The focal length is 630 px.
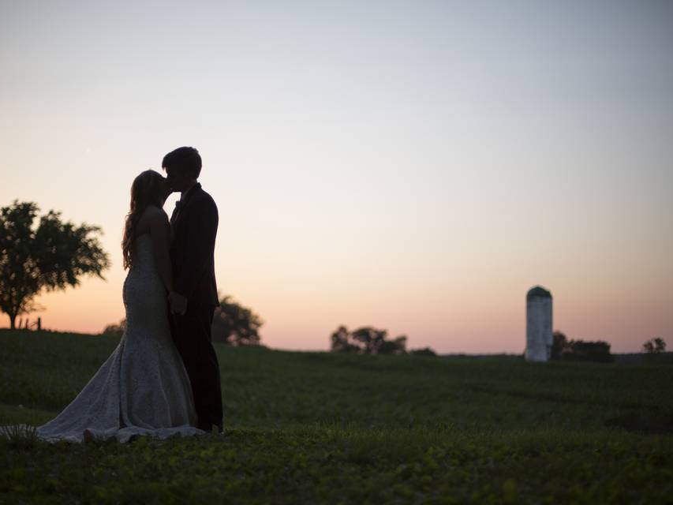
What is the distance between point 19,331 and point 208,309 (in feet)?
105

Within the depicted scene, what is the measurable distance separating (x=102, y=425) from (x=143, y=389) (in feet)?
2.52

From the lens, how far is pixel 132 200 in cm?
1004

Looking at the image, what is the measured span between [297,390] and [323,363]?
12156 millimetres

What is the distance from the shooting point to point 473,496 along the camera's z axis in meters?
6.18

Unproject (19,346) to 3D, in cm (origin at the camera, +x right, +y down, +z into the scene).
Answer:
(-1592, 474, 3144)

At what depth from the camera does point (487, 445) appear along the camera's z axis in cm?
879

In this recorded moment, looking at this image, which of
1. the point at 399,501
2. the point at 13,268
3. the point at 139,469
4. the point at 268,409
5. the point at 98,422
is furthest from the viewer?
the point at 13,268

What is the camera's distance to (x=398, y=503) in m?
6.43

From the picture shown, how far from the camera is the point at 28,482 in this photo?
7525 millimetres

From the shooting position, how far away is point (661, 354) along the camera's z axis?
127ft

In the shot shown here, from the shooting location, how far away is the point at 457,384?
1377 inches

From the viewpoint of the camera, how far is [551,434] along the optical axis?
1014 cm

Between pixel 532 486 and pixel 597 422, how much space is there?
66.3ft

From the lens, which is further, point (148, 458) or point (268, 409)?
point (268, 409)

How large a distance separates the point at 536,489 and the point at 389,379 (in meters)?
30.0

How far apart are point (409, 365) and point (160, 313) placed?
33.6m

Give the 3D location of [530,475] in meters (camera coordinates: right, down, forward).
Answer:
(2.12, 2.43, 6.96)

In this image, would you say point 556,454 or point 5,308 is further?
point 5,308

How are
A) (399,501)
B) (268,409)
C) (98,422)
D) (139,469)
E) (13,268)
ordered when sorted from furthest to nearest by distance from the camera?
(13,268), (268,409), (98,422), (139,469), (399,501)

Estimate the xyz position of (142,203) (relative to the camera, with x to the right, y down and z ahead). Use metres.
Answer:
(-3.08, -0.78, 9.97)

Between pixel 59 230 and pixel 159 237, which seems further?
pixel 59 230

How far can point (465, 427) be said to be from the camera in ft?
72.1
